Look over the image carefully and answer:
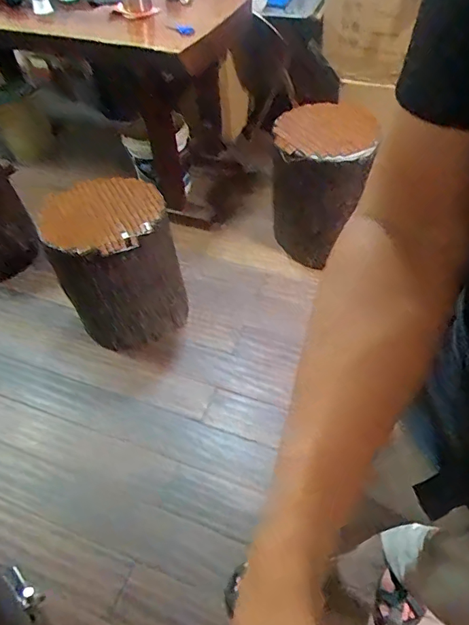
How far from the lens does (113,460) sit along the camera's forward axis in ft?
4.172

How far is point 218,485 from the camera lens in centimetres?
124.2

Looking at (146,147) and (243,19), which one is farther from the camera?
(146,147)

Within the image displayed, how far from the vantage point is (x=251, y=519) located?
1173 millimetres

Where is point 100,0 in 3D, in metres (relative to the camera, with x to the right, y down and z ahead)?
(-0.486, -1.130, 1.608)

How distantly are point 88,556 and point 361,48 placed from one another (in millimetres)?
1916

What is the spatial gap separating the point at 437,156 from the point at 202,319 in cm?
138.9

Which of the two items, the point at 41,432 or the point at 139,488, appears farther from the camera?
the point at 41,432

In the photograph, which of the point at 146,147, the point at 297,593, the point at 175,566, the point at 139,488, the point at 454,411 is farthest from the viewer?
the point at 146,147

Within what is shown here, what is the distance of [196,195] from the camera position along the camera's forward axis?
2208mm

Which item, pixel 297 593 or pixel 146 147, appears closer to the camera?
pixel 297 593

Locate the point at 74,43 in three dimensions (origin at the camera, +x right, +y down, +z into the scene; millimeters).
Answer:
(-525, -884, 1458)

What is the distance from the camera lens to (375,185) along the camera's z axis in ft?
0.899

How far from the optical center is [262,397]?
1412 millimetres

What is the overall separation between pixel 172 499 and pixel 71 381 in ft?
1.819

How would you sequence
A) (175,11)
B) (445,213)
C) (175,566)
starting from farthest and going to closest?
(175,11), (175,566), (445,213)

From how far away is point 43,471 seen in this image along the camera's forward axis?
127.8 cm

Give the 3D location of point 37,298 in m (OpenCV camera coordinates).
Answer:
(-0.783, -0.055, 1.764)

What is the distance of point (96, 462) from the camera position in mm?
1281

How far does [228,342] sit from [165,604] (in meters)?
0.786

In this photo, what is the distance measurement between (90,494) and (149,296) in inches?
24.59

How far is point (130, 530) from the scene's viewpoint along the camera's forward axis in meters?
1.151

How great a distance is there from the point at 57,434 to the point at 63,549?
35.4cm
